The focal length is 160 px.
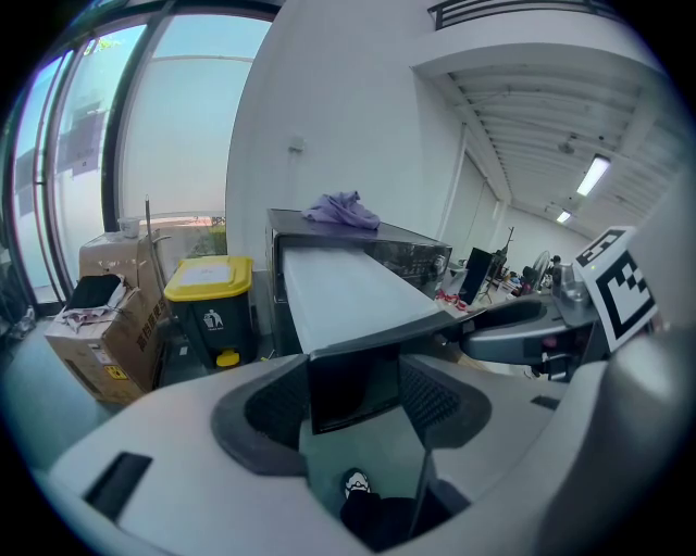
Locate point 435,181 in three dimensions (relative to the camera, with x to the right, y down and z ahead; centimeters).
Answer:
(96.6, -108.8, 160.9)

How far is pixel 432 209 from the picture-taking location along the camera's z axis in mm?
1766

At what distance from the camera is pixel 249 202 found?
31.21 inches

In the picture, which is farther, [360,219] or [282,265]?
[360,219]

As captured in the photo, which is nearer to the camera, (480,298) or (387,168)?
(387,168)

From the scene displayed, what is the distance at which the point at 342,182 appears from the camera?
41.45 inches

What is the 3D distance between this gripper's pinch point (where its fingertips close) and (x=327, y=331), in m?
0.029

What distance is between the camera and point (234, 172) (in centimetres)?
67.2

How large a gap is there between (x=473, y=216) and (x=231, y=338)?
13.988ft

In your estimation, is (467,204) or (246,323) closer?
(246,323)

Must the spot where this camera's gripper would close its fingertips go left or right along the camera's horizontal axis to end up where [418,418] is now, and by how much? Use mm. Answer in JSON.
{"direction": "right", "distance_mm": 27}

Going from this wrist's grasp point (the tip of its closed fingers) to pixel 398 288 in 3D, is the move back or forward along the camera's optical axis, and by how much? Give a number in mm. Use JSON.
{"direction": "forward", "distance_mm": 71}

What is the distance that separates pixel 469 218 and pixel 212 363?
4204 millimetres

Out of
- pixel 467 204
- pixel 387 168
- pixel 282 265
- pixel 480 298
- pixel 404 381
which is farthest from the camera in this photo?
pixel 480 298

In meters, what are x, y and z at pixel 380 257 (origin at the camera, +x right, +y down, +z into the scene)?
(0.065, -0.042, 0.364)

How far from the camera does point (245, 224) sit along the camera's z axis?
32.51 inches

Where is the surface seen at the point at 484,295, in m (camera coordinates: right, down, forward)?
(3.190, 0.473, 3.286)

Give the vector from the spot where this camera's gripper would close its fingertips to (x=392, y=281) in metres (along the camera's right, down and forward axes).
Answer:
(0.040, -0.047, 0.081)

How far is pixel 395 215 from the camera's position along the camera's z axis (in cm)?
146.6

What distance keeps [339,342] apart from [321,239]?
0.225 metres

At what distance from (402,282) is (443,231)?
7.521 ft

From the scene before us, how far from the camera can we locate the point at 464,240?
10.253 ft

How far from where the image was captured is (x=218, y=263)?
67.8 centimetres

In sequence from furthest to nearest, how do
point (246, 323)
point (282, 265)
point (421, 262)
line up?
point (246, 323), point (421, 262), point (282, 265)

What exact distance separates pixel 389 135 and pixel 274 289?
57.55 inches

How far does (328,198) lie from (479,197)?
12.902 ft

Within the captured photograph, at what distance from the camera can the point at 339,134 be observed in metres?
0.877
